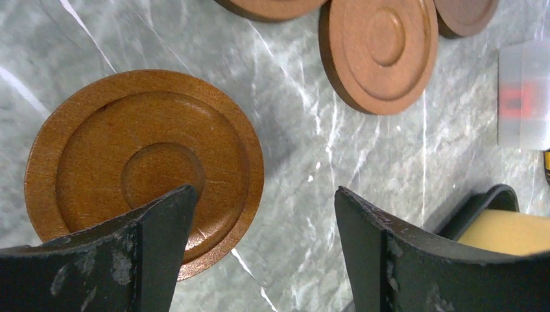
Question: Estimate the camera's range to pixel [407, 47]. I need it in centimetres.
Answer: 21.1

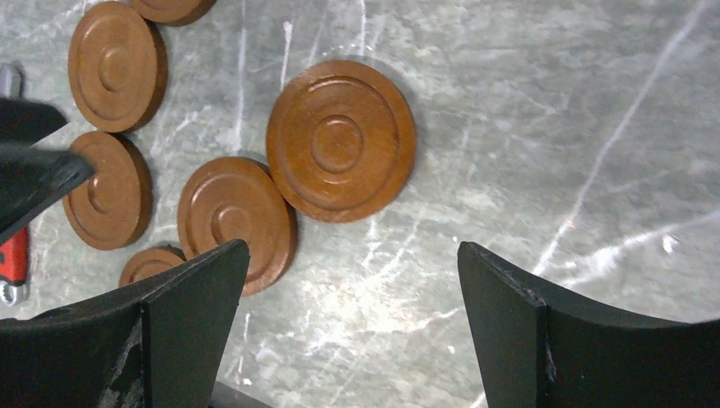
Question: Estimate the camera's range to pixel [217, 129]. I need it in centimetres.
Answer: 29.7

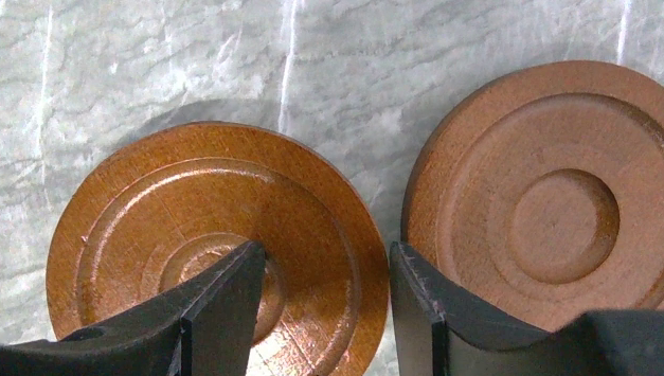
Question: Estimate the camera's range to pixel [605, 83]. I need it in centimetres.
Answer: 14.2

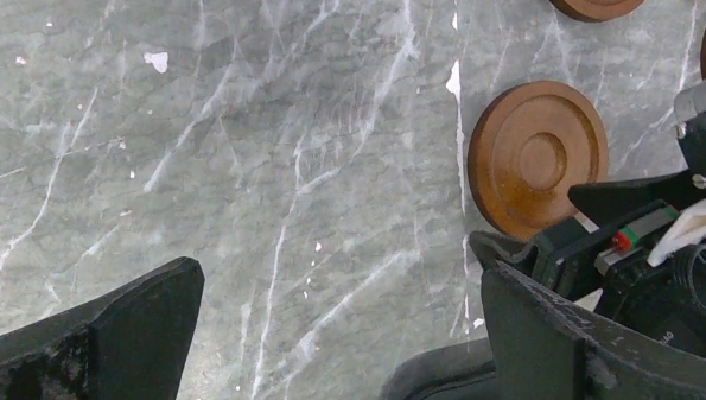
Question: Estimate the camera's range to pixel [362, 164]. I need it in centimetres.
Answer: 31.5

